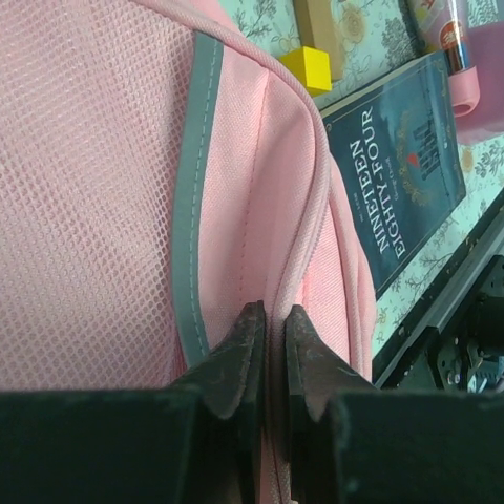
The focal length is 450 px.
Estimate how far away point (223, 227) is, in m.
0.16
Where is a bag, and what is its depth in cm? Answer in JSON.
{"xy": [87, 177], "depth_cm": 14.3}
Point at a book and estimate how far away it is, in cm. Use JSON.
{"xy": [391, 121], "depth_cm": 35.0}
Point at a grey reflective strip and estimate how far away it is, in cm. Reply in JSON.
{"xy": [208, 47], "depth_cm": 16.0}
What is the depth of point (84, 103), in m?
0.14
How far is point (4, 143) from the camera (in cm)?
12.8
